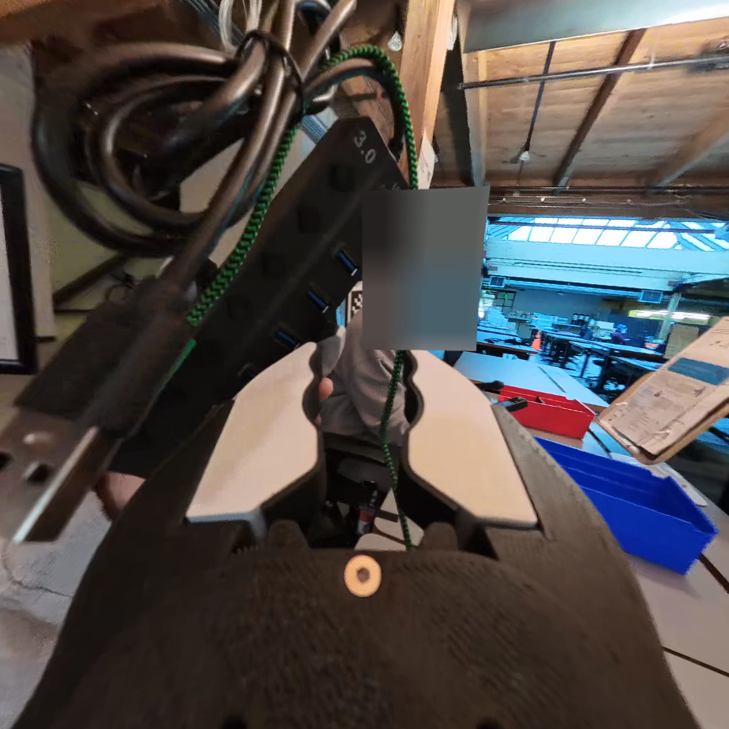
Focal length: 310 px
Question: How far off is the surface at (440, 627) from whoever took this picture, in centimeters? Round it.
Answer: 5cm.

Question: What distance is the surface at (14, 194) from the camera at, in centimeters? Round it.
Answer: 44cm.

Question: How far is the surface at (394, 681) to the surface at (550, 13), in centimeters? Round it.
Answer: 231cm.

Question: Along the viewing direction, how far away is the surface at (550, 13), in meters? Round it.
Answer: 1.41m.

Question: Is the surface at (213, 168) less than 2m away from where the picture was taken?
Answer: No.

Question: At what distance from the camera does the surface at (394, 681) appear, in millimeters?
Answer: 40mm.

